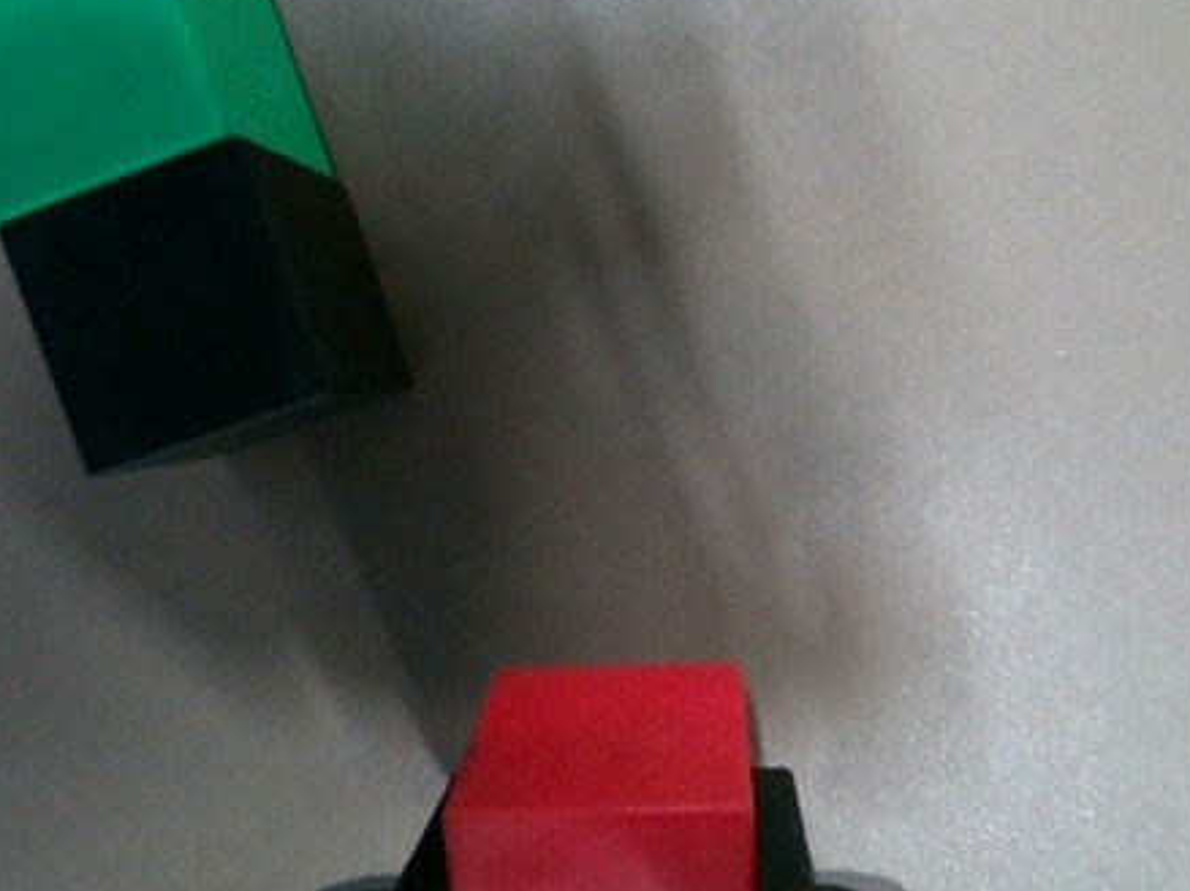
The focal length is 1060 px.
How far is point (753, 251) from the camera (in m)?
0.161
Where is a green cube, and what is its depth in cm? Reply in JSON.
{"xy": [101, 36], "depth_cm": 12.8}
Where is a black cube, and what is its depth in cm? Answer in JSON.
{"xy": [202, 316], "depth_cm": 13.2}
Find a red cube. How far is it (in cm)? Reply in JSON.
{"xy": [604, 859], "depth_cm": 11.7}
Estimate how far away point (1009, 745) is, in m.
0.165
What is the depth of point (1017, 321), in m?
0.160
